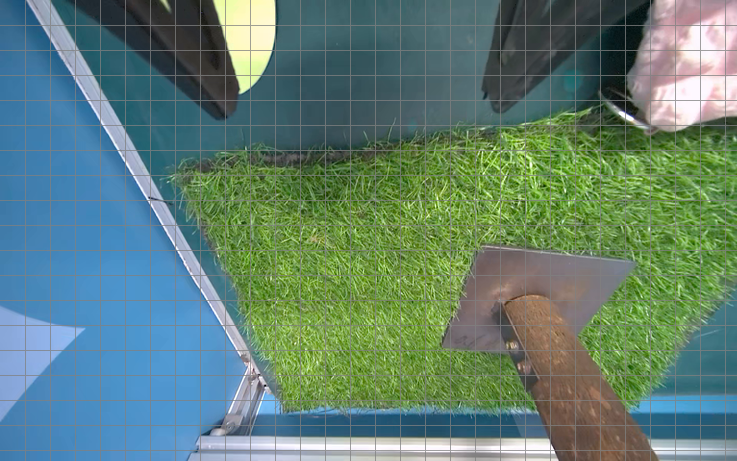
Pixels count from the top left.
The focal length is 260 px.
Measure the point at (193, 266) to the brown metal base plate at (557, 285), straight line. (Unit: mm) 396 millimeters
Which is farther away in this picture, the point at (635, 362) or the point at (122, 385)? the point at (635, 362)
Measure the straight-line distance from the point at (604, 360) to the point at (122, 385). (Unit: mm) 538 millimeters
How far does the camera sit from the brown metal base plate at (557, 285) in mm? 254 millimeters
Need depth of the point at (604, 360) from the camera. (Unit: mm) 313 millimeters
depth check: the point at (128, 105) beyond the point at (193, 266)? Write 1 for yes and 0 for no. 0
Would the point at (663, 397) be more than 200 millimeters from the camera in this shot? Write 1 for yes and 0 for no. 1
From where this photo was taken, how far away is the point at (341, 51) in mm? 173 millimeters
